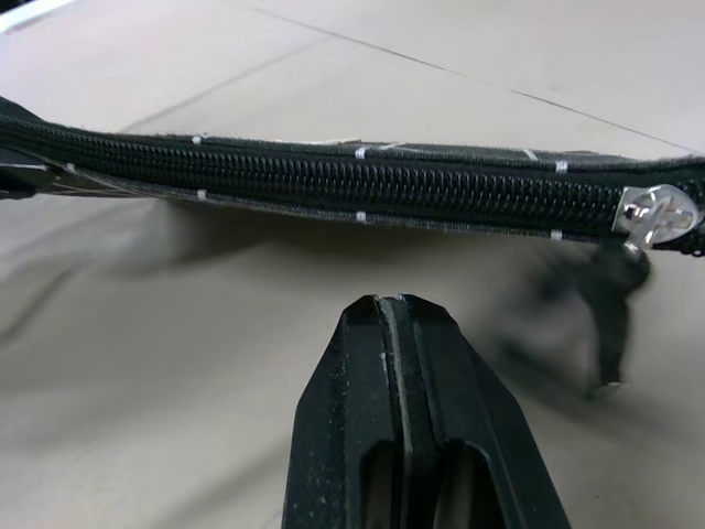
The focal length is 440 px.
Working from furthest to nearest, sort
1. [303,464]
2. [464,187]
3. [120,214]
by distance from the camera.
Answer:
[120,214], [464,187], [303,464]

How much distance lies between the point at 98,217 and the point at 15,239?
0.05m

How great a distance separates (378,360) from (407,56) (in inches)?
11.29

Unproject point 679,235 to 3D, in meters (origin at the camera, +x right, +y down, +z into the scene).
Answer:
(0.058, -0.005, 0.075)

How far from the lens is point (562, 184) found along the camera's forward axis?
7.6 cm

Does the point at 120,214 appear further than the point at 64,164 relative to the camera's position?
Yes

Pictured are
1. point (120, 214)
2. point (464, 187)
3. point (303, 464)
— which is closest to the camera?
point (303, 464)

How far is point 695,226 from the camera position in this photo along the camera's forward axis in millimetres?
73

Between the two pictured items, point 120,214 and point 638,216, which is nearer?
point 638,216

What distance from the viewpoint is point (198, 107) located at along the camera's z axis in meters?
0.31

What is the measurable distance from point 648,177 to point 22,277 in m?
0.25

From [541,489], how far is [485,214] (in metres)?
0.05

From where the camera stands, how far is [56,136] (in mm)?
105

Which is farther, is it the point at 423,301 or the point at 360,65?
the point at 360,65

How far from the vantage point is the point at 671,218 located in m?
0.07

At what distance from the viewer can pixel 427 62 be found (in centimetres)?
29.0

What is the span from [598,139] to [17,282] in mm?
290

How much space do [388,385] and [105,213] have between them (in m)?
0.21

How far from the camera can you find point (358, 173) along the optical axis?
0.09 metres

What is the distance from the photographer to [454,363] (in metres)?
0.07

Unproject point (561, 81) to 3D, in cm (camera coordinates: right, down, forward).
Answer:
(12.3, -10.5, 24.6)

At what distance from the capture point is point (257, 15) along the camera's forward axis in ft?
1.32

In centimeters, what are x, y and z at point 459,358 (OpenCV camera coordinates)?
(1.8, 1.5, 6.8)
